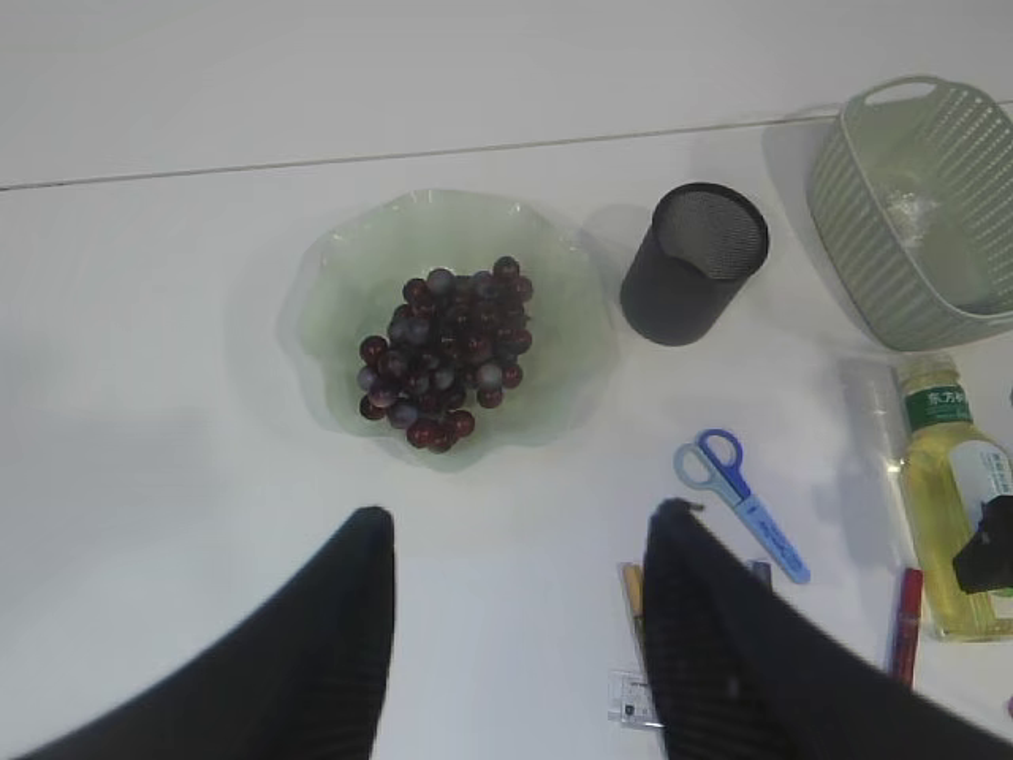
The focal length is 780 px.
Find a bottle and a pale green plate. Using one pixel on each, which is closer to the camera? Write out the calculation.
Bottle: pixel (955, 467), depth ≈ 54.2 cm
Pale green plate: pixel (423, 230), depth ≈ 60.0 cm
Comparison: 54.2 < 60.0
Closer to the camera: bottle
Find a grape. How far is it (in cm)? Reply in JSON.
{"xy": [371, 349], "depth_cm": 49.8}
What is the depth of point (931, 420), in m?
0.570
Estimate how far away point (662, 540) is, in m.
0.108
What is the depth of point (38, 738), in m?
0.464
